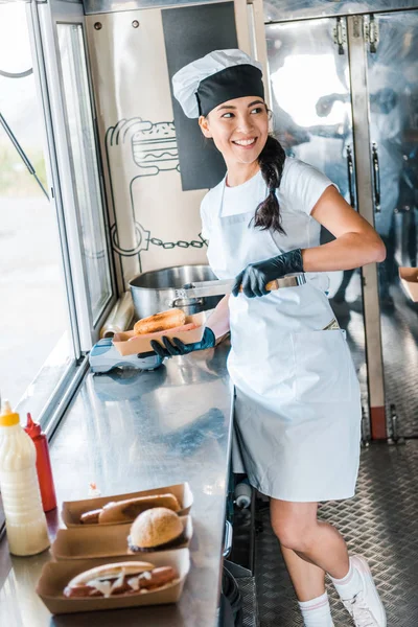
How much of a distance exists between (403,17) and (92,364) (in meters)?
2.25

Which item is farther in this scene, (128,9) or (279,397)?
(128,9)

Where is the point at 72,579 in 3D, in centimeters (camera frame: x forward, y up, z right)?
(146, -48, -24)

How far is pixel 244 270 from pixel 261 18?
1.47 metres

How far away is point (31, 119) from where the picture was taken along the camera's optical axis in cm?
279

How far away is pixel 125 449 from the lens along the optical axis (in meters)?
2.15

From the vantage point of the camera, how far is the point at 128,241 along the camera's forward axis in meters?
3.44

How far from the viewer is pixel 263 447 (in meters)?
2.38

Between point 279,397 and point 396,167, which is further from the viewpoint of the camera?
point 396,167

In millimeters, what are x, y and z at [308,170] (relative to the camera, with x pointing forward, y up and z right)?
(2275, 398, 279)

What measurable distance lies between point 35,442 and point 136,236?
180 cm

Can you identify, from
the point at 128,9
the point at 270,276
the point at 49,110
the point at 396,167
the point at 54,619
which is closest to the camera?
the point at 54,619

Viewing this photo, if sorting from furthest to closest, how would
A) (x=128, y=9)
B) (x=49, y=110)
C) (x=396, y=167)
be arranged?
(x=396, y=167)
(x=128, y=9)
(x=49, y=110)

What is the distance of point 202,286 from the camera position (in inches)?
95.6

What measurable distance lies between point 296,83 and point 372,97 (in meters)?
0.37

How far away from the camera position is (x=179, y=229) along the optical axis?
3426mm

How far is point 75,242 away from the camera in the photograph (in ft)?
9.37

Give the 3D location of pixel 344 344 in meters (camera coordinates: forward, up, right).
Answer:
(2.37, -0.09, 0.39)

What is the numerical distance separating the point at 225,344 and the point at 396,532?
1.09 metres

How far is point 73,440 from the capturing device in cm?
224

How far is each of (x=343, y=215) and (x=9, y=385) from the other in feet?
4.25

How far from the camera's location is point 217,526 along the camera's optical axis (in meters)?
1.71

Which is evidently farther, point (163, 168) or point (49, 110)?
point (163, 168)
